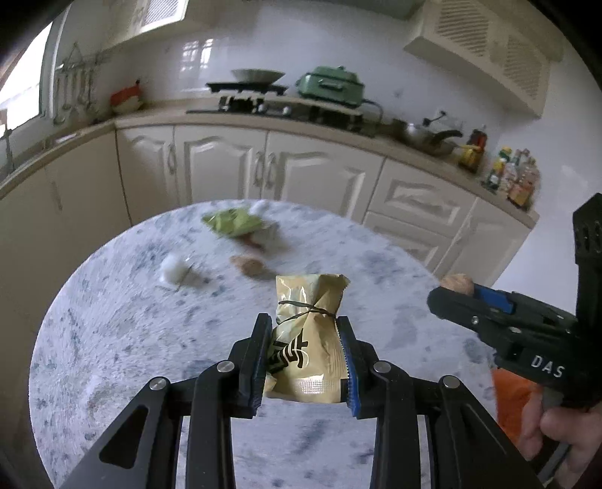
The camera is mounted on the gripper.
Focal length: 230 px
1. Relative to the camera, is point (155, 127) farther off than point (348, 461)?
Yes
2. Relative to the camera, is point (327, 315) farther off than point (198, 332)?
No
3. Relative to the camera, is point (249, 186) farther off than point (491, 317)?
Yes
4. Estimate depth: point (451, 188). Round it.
0.76 metres
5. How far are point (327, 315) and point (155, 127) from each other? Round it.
1.11 metres
